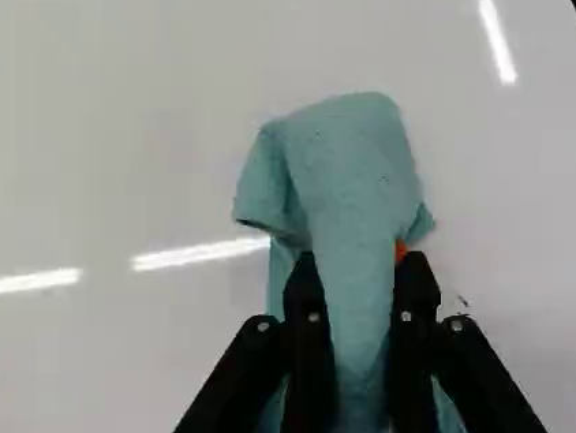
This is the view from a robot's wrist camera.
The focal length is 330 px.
i need the depth for the towel located at (341, 167)
Measure in cm. Answer: 17.5
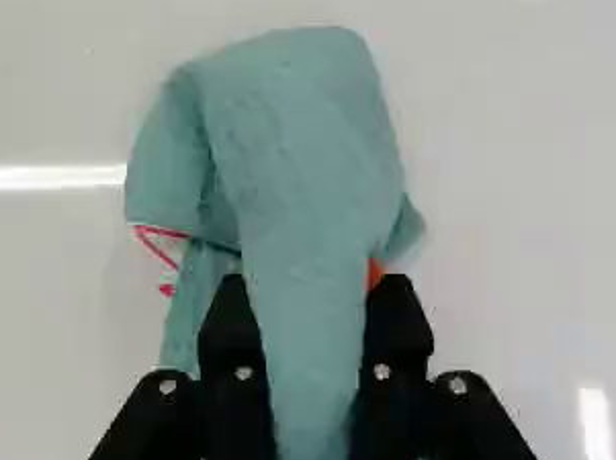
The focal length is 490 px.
i need the depth for the towel located at (287, 129)
Measure in cm. Answer: 16.8
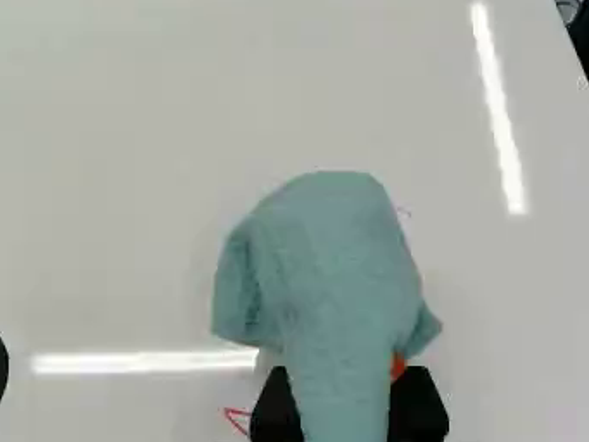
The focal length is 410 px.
i need the depth for the point at (216, 344)
Measure in cm. Answer: 26.0
